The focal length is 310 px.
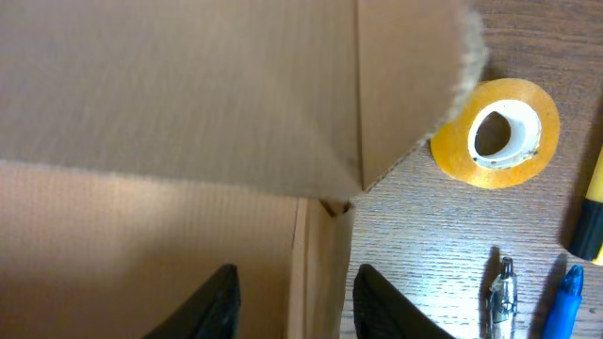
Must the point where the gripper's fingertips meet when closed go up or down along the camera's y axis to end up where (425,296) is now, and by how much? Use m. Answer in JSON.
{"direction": "down", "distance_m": 0.041}

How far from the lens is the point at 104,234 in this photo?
0.543 feet

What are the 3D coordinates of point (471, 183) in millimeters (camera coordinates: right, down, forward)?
(86, 7, 156)

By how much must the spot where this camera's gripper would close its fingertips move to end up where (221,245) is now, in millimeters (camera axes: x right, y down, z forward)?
(-44, 8, 73)

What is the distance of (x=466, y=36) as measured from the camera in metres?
0.157

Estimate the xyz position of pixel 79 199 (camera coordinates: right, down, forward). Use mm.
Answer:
(-120, 15, 162)

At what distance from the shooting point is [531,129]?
0.149 m

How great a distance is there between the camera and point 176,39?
151 millimetres

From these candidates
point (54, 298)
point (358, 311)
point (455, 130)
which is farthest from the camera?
point (54, 298)

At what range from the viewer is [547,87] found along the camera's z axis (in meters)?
0.164

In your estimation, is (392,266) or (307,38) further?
(392,266)

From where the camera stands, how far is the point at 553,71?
0.163 metres

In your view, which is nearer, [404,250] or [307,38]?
[307,38]

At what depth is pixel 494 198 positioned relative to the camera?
172 mm

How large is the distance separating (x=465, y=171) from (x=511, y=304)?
9.0 centimetres

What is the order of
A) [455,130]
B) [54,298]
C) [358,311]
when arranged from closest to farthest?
[358,311] → [455,130] → [54,298]

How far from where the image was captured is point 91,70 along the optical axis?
0.151m

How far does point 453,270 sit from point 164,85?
19.0 centimetres

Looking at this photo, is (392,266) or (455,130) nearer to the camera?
(455,130)

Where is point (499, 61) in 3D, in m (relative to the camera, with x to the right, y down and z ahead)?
(0.104, -0.058, 0.161)

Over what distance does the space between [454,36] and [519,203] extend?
0.101m

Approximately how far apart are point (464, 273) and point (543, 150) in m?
0.080

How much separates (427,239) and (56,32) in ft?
0.726

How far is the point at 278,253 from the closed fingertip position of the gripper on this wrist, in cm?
7.6

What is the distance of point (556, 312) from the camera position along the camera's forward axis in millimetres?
180

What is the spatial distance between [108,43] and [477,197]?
0.692 ft

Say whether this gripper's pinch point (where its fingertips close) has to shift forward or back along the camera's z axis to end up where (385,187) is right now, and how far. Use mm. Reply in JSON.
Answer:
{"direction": "forward", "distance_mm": 74}
